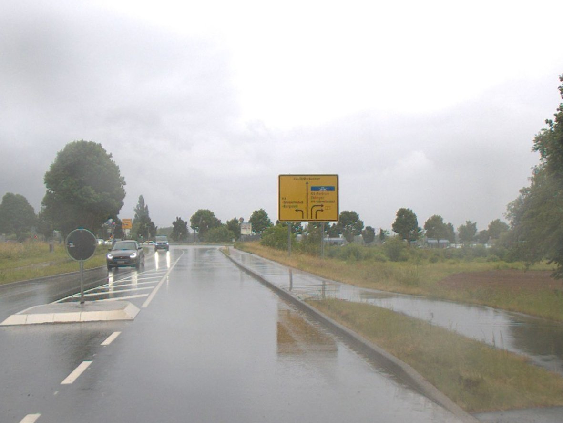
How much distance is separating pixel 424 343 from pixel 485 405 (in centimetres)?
301

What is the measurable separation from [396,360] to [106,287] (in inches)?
706

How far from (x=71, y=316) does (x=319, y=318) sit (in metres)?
4.74

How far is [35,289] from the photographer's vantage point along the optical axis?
30.6 m

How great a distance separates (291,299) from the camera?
63.8 feet

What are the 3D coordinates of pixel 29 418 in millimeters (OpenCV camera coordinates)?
(-2198, 1718, 6555)

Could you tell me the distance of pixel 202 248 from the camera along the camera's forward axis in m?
45.7

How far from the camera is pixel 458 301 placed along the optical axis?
1828 cm

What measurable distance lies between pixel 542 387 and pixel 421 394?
1.20 m

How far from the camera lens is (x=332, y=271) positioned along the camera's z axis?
100ft

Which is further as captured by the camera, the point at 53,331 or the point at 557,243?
the point at 557,243

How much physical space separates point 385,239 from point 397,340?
35.1 metres

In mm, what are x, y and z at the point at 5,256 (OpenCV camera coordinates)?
(-17039, 2641, 46640)

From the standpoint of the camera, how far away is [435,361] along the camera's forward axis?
887 centimetres

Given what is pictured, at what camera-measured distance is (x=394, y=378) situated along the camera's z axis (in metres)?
8.91

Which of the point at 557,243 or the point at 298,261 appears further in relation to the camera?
the point at 298,261

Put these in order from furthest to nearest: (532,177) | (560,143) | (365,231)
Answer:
(365,231), (532,177), (560,143)

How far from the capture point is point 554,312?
1497 centimetres

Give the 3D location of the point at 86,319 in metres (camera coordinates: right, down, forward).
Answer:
(-3.67, 1.94, 14.26)

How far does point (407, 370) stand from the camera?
346 inches

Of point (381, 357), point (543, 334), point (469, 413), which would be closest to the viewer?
point (469, 413)

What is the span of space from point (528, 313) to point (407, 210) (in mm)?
30305

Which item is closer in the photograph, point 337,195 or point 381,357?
point 381,357
